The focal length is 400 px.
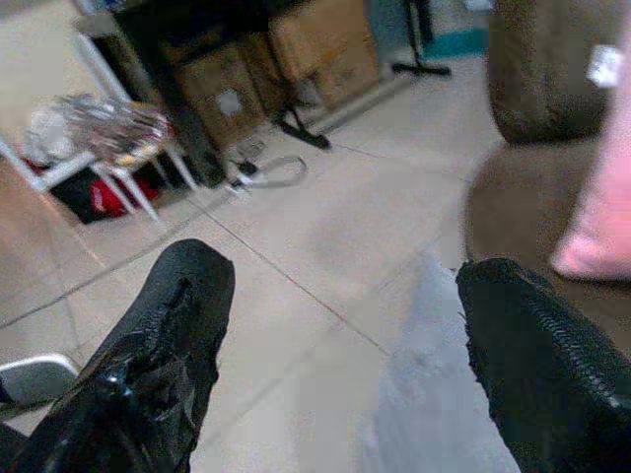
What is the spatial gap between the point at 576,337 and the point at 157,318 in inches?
2.68

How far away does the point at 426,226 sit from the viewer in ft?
3.46

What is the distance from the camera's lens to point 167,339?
0.06 meters

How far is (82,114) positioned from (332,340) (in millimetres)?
1216

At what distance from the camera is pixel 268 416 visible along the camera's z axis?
0.81 m

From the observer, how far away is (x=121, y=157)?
140.1cm

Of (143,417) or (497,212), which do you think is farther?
(497,212)

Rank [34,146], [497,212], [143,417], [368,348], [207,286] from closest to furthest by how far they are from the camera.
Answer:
[143,417], [207,286], [497,212], [368,348], [34,146]

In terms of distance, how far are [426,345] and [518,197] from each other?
0.22m

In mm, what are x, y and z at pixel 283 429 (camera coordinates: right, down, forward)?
(-64, 385, 785)

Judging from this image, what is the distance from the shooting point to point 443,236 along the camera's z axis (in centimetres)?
101.2

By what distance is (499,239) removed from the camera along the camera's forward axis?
1.575 ft

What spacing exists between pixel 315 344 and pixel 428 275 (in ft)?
1.54

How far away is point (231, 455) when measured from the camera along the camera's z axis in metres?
0.78

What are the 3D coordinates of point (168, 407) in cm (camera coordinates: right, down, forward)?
(-2.4, 2.8, 6.4)

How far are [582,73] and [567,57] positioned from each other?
0.088 ft

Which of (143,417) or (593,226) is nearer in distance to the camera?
(143,417)

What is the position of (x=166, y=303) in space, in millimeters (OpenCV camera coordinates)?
(-26, 12, 69)

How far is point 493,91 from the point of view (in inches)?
22.05

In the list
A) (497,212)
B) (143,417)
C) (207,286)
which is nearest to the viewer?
(143,417)

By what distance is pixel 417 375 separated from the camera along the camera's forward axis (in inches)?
17.27

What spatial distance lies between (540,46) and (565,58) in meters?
0.03

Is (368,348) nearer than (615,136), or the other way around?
(615,136)
